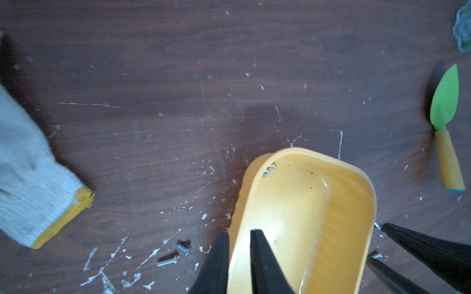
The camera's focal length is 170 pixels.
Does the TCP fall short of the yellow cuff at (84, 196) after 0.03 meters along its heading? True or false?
True
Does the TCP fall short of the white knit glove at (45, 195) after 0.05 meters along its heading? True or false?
True
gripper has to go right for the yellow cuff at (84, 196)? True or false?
False
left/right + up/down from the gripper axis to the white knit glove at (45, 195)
18.9 centimeters to the left and 2.6 centimeters down
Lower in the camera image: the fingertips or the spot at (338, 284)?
The spot at (338, 284)
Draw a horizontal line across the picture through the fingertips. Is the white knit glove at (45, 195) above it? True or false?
True
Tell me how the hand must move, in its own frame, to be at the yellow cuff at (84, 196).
15.3 centimeters to the left, 3.0 centimeters down and 6.3 centimeters forward
